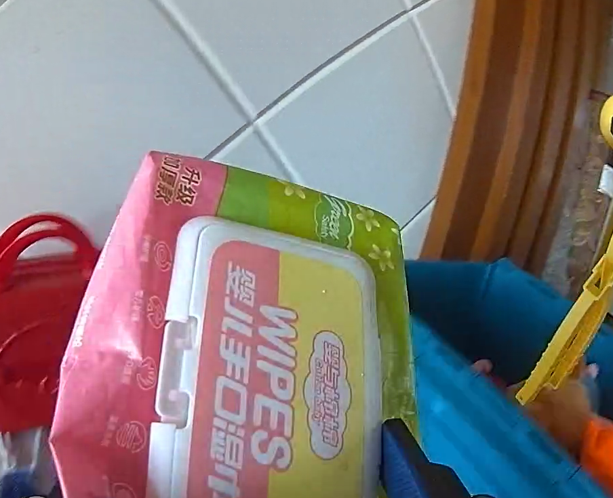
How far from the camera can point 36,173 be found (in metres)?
0.508

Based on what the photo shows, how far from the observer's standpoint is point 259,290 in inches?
4.17

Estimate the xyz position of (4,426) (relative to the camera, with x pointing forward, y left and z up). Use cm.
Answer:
(42.0, 41.2, -23.1)

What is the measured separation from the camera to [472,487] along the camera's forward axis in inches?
11.13

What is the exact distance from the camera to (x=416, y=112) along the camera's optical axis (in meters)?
0.854

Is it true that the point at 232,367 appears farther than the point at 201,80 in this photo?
No

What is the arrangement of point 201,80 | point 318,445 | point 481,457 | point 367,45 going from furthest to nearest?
1. point 367,45
2. point 201,80
3. point 481,457
4. point 318,445

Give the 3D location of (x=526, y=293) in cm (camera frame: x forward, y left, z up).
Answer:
(64.4, -38.0, -6.1)

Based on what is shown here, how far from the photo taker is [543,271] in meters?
1.153

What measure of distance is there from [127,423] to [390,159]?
2.784ft

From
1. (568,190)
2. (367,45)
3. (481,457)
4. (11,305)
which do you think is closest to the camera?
(481,457)

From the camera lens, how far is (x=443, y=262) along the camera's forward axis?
64.1cm

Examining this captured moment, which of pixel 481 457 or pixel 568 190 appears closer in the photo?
pixel 481 457

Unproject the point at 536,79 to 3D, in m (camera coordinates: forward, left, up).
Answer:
(0.785, -0.523, 0.399)

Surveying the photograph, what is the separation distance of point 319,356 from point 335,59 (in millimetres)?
710

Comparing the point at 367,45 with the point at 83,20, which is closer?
the point at 83,20

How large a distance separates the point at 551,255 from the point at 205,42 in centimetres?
112.0

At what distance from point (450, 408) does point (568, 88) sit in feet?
3.179

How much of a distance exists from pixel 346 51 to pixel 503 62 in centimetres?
36.3

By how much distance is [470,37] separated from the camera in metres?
0.763

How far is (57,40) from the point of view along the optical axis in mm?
455

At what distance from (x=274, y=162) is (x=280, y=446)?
0.668 m

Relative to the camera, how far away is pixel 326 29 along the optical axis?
673 millimetres
